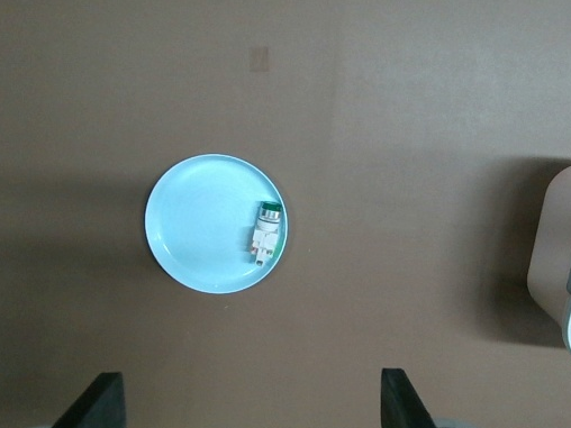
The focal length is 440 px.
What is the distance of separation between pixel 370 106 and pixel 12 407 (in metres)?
0.67

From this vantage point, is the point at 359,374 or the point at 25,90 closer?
the point at 25,90

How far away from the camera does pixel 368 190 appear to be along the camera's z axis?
1.865 ft

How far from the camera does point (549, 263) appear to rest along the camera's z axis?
1.688ft

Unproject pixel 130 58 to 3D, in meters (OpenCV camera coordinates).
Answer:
(-0.194, -0.194, 0.542)

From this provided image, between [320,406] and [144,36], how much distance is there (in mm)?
556

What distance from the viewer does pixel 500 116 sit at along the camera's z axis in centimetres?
54.7

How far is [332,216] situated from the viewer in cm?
57.6

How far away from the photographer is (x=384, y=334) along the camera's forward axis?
60.6cm

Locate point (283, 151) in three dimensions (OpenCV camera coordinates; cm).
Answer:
(-0.2, -8.1, 56.1)

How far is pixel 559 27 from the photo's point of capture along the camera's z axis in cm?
52.6

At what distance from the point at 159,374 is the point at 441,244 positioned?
437 mm

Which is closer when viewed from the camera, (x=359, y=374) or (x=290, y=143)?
(x=290, y=143)

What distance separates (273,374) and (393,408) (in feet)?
1.71

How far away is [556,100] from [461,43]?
14.1 cm

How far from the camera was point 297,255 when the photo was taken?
58.8cm

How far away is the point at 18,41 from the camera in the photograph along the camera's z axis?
0.54 metres

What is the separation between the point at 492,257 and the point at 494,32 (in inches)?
11.28

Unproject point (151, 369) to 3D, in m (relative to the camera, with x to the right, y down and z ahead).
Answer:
(-0.194, 0.224, 0.623)

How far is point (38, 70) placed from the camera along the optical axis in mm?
547

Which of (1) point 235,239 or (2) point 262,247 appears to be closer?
(2) point 262,247
